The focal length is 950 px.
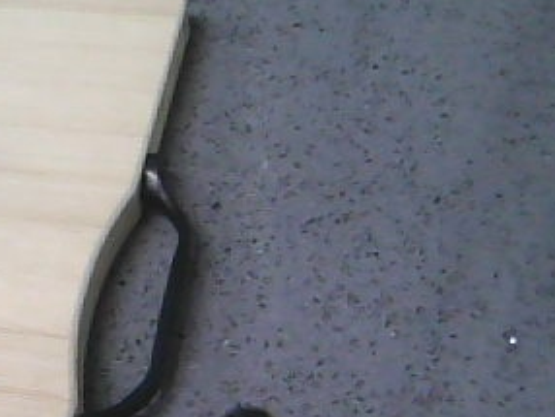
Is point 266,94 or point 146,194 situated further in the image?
point 266,94

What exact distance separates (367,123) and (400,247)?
0.181 feet

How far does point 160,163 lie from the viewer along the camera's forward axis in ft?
1.05

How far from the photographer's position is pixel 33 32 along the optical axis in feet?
1.16

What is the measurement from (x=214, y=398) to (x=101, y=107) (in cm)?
11.3

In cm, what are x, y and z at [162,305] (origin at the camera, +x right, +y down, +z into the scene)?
(-3.5, 2.9, 28.2)

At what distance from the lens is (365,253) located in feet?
1.02

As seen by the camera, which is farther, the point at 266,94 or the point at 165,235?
the point at 266,94

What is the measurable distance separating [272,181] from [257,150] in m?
0.01

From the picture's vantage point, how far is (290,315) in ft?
0.98

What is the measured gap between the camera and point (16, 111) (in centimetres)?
32.8

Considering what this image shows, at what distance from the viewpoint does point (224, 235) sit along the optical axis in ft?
1.04

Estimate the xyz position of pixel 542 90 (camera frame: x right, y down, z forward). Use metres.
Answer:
(0.094, -0.042, 0.356)

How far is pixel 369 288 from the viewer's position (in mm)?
304

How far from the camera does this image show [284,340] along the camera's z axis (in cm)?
29.2

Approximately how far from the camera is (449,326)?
0.29m

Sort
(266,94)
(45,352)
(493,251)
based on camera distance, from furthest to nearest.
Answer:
(266,94) > (493,251) > (45,352)

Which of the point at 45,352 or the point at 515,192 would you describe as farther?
the point at 515,192

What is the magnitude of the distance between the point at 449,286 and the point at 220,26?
144 mm

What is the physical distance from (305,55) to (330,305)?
11.3 centimetres

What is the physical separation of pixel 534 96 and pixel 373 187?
72mm

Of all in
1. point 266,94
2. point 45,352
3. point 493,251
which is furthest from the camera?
point 266,94

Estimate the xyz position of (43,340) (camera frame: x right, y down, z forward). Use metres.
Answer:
(-0.068, 0.039, 0.271)
